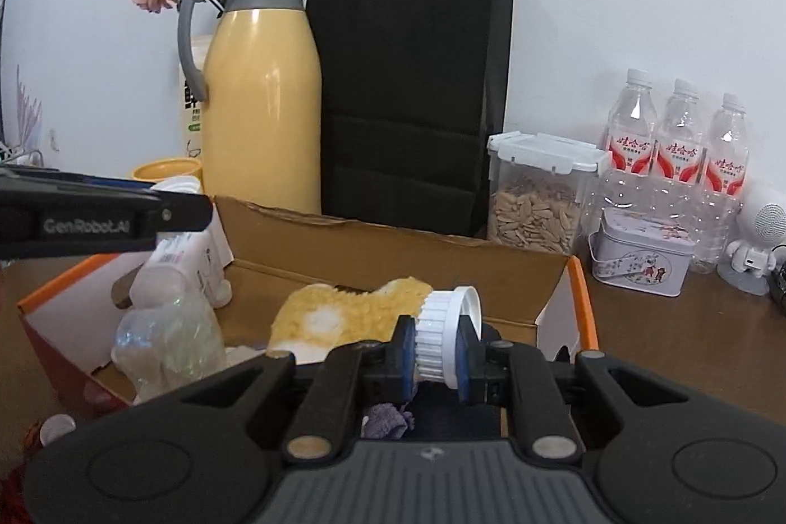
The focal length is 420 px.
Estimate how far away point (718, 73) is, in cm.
40.9
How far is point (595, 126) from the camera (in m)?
0.495
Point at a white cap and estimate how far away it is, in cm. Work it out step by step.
Position in the image: (444, 306)
Endpoints: (448, 290), (448, 385)
Span in pixels = 385 - 290 = 95 px
Actual span ~ 2.9 cm
Depth = focal length * actual span / span in pixels = 420 * 2.9 / 95 = 12.8 cm
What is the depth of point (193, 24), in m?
0.661
